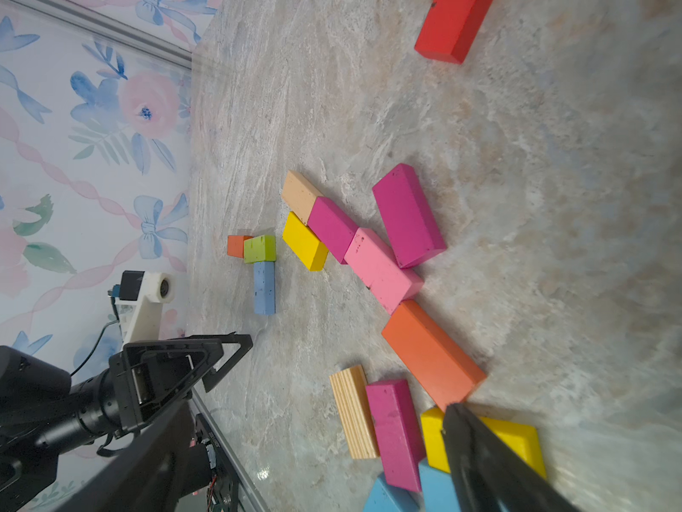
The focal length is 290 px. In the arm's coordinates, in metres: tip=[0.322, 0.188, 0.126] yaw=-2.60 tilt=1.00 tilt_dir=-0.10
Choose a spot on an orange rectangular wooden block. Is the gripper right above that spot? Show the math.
Orange rectangular wooden block: at (449, 376)
Where the gripper would land: (473, 362)
Gap right in the image ~ -0.011 m
Gap up in the image ~ -0.009 m
Image right, in the arm's axes = (cos(yaw), sin(yaw)) = (cos(-2.60), sin(-2.60)) = (-0.857, -0.516)
Image up, in the arm's axes = (-sin(yaw), cos(yaw)) = (0.516, -0.857)
Move = gap right * image right + gap up * image up = -0.011 * (-0.857, -0.516) + (-0.009) * (0.516, -0.857) = (0.005, 0.013) m
Target = tip + move = (0.322, 0.188) + (0.005, 0.013) = (0.327, 0.201) m
Distance to move = sqrt(0.005**2 + 0.013**2) = 0.014 m
Lined up (within 0.02 m)? 0.014 < 0.02, so yes
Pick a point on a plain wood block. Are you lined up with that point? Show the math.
Plain wood block: at (347, 381)
Where the gripper would land: (473, 362)
Gap right in the image ~ -0.098 m
Gap up in the image ~ -0.035 m
Image right, in the arm's axes = (cos(yaw), sin(yaw)) = (cos(-2.60), sin(-2.60)) = (-0.857, -0.516)
Image up, in the arm's axes = (-sin(yaw), cos(yaw)) = (0.516, -0.857)
Move = gap right * image right + gap up * image up = -0.098 * (-0.857, -0.516) + (-0.035) * (0.516, -0.857) = (0.066, 0.081) m
Target = tip + move = (0.322, 0.188) + (0.066, 0.081) = (0.388, 0.269) m
Distance to move = sqrt(0.066**2 + 0.081**2) = 0.104 m
Lined up (within 0.02 m)? 0.104 >= 0.02, so no
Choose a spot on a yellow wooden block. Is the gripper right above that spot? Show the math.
Yellow wooden block: at (299, 237)
Where the gripper would land: (473, 362)
Gap right in the image ~ -0.166 m
Gap up in the image ~ 0.081 m
Image right, in the arm's axes = (cos(yaw), sin(yaw)) = (cos(-2.60), sin(-2.60)) = (-0.857, -0.516)
Image up, in the arm's axes = (-sin(yaw), cos(yaw)) = (0.516, -0.857)
Move = gap right * image right + gap up * image up = -0.166 * (-0.857, -0.516) + 0.081 * (0.516, -0.857) = (0.184, 0.016) m
Target = tip + move = (0.322, 0.188) + (0.184, 0.016) = (0.506, 0.204) m
Distance to move = sqrt(0.184**2 + 0.016**2) = 0.185 m
Lined up (within 0.02 m)? 0.185 >= 0.02, so no
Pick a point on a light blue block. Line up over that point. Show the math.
Light blue block: at (265, 267)
Where the gripper would land: (473, 362)
Gap right in the image ~ -0.240 m
Gap up in the image ~ 0.053 m
Image right, in the arm's axes = (cos(yaw), sin(yaw)) = (cos(-2.60), sin(-2.60)) = (-0.857, -0.516)
Image up, in the arm's axes = (-sin(yaw), cos(yaw)) = (0.516, -0.857)
Move = gap right * image right + gap up * image up = -0.240 * (-0.857, -0.516) + 0.053 * (0.516, -0.857) = (0.233, 0.078) m
Target = tip + move = (0.322, 0.188) + (0.233, 0.078) = (0.555, 0.266) m
Distance to move = sqrt(0.233**2 + 0.078**2) = 0.246 m
Already lined up (within 0.02 m)? 0.246 >= 0.02, so no
